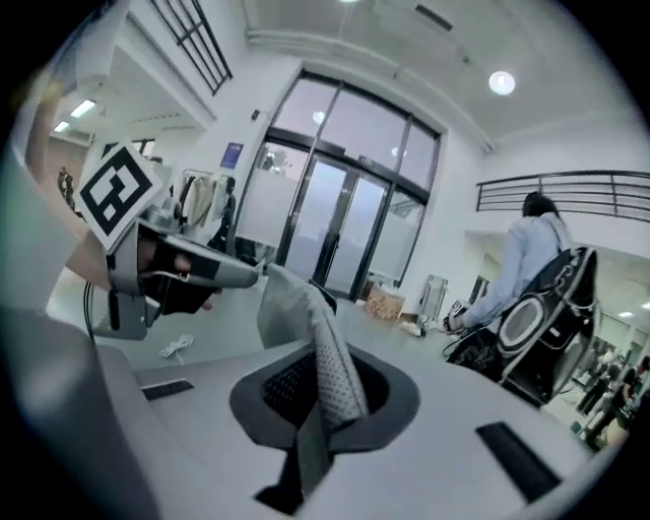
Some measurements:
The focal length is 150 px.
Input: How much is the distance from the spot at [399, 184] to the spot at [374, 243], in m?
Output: That's roughly 1.35 metres.
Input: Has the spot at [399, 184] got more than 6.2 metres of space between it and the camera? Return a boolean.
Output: False
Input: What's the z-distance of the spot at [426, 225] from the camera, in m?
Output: About 2.95 metres.
